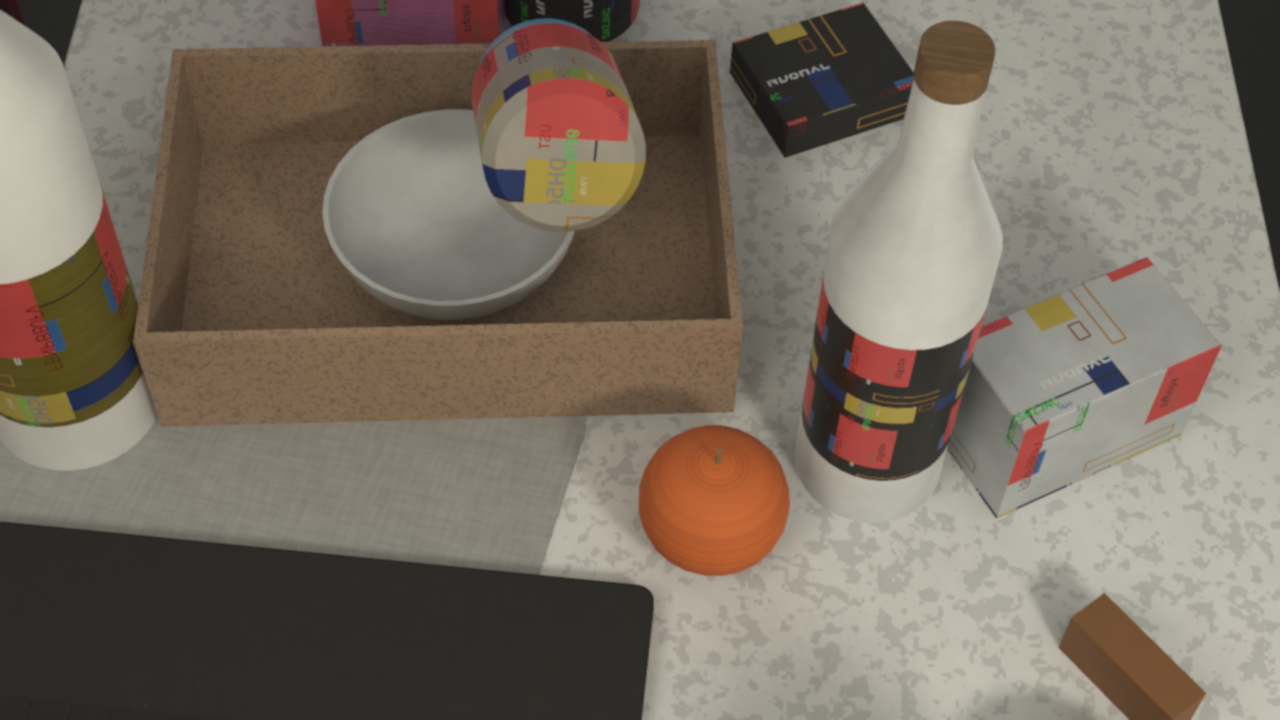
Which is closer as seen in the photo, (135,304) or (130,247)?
(135,304)

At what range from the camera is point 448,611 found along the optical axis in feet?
3.051

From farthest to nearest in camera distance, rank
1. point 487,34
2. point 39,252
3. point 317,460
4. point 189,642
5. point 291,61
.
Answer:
point 487,34
point 291,61
point 317,460
point 189,642
point 39,252

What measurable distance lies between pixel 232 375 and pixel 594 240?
0.224 metres

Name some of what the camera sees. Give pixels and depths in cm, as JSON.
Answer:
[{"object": "box", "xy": [1079, 385], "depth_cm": 93.3}, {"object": "bowl", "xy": [432, 223], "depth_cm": 107.8}]

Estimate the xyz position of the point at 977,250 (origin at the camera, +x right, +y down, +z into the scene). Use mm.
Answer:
(145, -47, 826)

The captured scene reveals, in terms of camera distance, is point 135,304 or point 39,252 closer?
point 39,252

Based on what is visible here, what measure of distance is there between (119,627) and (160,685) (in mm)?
39

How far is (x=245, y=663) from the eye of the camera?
0.912 meters

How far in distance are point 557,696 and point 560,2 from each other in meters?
0.433

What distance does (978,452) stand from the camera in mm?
973

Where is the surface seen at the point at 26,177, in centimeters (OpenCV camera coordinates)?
(-26.1, -7.8, 81.9)

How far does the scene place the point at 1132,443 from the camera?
0.992m

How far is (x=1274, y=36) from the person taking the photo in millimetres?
2231

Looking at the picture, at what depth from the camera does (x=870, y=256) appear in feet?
2.718

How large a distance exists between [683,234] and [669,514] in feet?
0.723

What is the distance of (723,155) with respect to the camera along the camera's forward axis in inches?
40.22

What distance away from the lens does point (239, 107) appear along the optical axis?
109.0 centimetres
